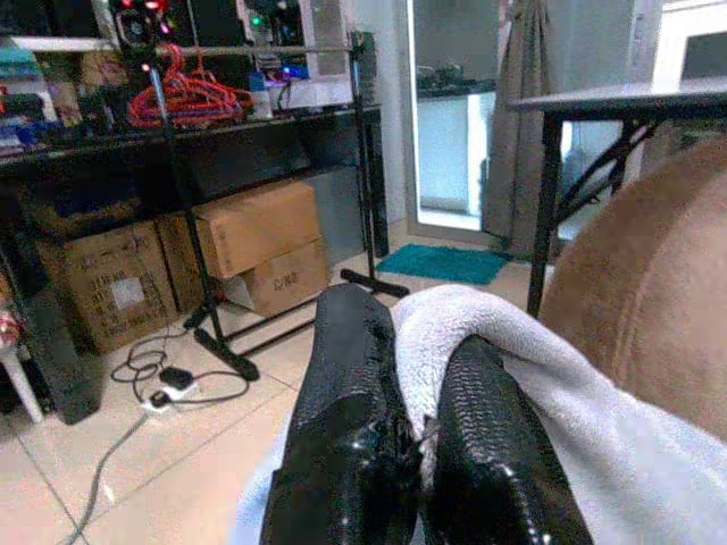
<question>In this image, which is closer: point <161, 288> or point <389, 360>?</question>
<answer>point <389, 360></answer>
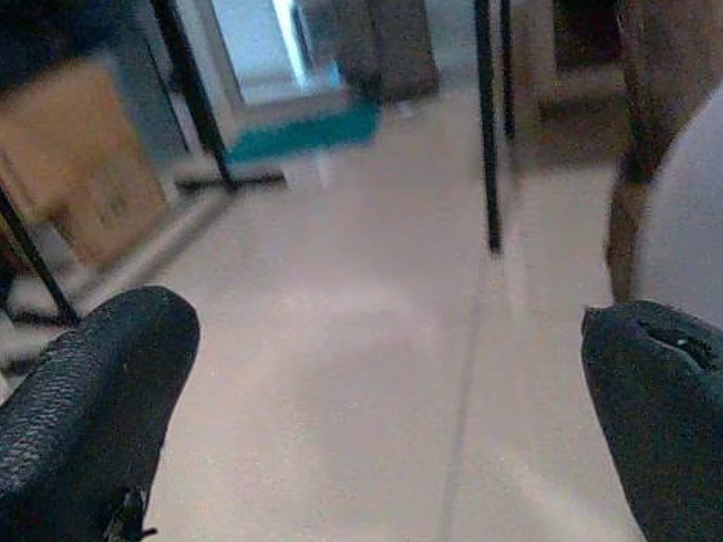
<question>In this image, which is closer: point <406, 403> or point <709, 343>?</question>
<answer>point <709, 343></answer>
